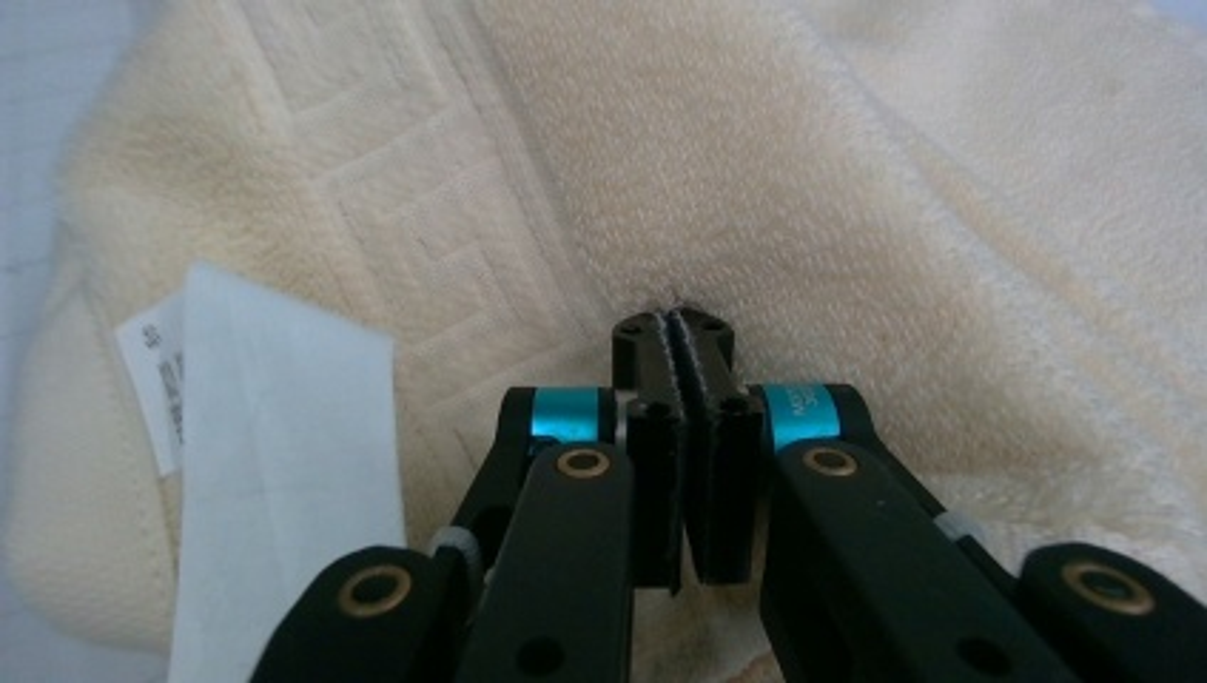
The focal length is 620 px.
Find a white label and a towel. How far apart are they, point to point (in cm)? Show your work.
White label: at (271, 470), depth ≈ 9.5 cm
Towel: at (855, 183), depth ≈ 11.1 cm
Difference across the image ≈ 10.8 cm
Depth difference = 11.1 − 9.5 = 1.6 cm
Straight-line distance = √(difference across the image² + depth difference²) = √(10.8² + 1.6²) = 10.9 cm
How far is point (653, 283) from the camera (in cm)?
12.0
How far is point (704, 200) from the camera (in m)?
0.12
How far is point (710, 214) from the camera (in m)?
0.12
